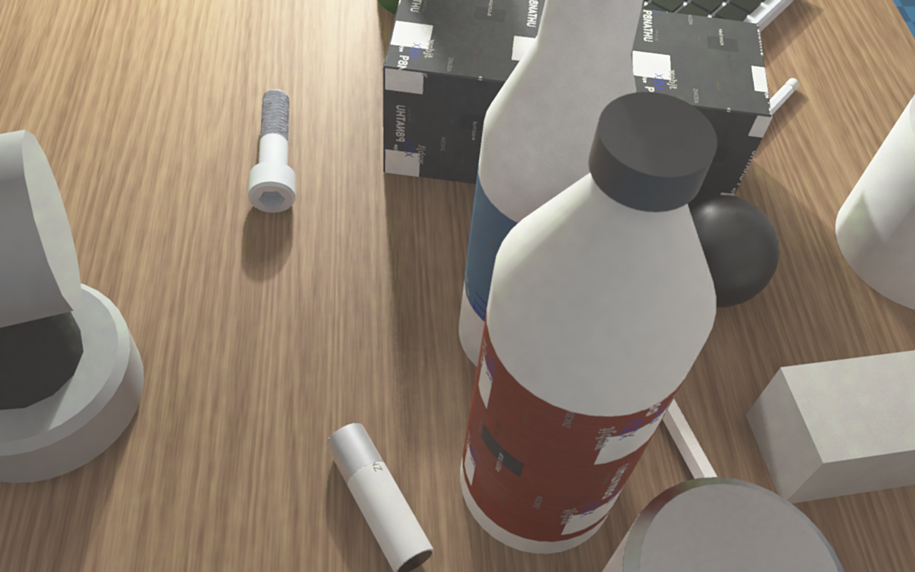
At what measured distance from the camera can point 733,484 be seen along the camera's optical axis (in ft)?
0.862

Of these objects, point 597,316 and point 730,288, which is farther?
point 730,288

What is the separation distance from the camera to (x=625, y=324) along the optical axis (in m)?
0.241

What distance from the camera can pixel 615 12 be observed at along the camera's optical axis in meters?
0.263

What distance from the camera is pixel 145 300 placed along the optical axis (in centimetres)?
43.1

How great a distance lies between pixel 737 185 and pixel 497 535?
0.231 metres

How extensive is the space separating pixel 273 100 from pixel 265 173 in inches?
2.42

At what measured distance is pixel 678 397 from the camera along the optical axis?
0.419 meters

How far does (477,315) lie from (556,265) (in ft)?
0.495

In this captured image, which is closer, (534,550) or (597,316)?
(597,316)

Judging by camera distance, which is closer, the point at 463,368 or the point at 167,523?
the point at 167,523

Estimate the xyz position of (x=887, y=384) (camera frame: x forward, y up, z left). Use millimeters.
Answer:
(378, -43, -187)

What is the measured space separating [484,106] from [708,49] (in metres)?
0.122

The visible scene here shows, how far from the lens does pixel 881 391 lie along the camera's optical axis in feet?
1.232

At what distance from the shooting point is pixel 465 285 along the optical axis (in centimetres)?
39.6

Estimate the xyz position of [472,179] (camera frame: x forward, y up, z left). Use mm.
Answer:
(487, 60, -9)

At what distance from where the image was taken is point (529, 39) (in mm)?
449

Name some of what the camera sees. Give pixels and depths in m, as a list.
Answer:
- battery [379,498]: 0.361 m
- bottle [590,329]: 0.243 m
